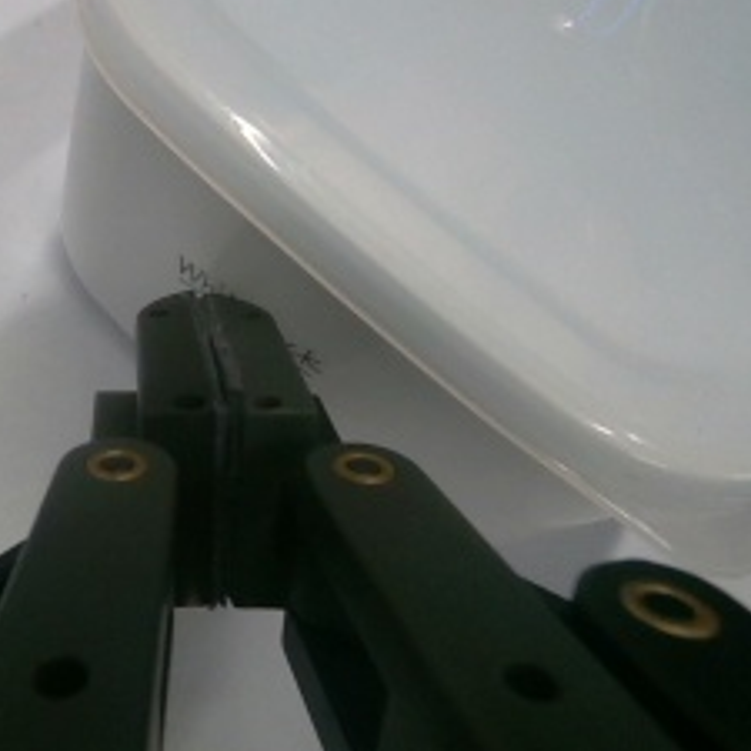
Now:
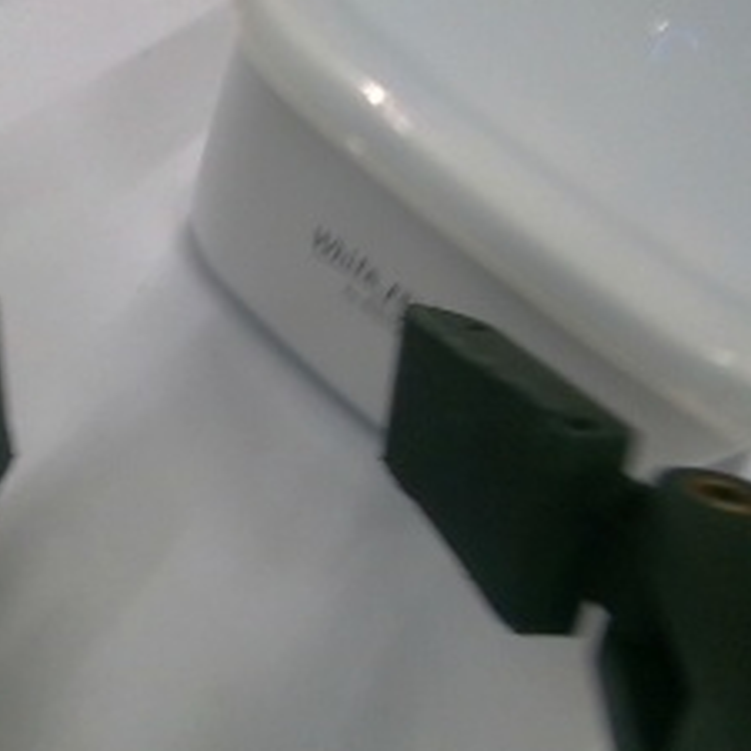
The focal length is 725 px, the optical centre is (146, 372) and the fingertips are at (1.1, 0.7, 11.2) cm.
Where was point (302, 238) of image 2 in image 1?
[168, 264]
